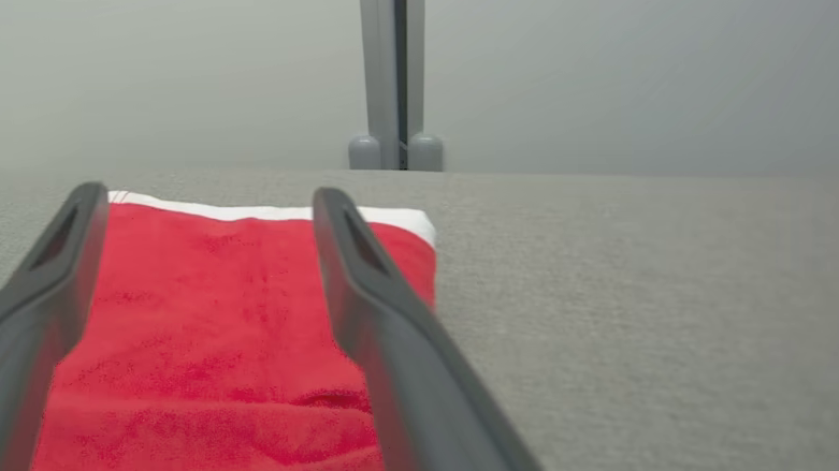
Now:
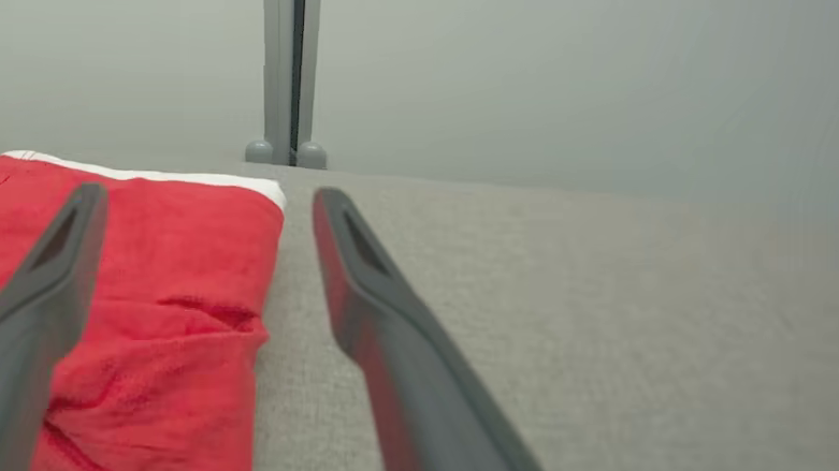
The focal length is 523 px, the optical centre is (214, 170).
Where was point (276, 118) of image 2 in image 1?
[381, 109]
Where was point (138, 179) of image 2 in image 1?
[249, 220]
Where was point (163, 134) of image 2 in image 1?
[255, 138]
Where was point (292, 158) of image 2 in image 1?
[403, 152]
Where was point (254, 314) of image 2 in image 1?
hidden
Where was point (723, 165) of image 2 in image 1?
out of view
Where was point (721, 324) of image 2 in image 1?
out of view
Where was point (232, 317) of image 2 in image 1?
hidden
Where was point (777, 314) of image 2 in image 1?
out of view
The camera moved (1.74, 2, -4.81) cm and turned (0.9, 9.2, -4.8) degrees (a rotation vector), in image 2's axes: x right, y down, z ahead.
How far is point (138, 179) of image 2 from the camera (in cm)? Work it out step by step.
Match in image 1: (249, 220)
Lens distortion: small
With the camera's turn undone = (249, 220) rotated by (-0.9, -9.2, 4.8) degrees = (160, 228)
Parallax in y = 228 - 179 = 49 px
Pixels from centre = 228 - 170 = 58 px
Depth = (focal length * move down - pixels from centre * move ahead) / parallax = (523 * 2 - 58 * (-4.81)) / 49 = (1046 - (-278.98)) / 49 = 1324.98 / 49 = 27.0 cm
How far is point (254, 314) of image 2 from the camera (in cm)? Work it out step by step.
Match in image 1: hidden, so can't triangulate
Estimated depth: about 22.4 cm
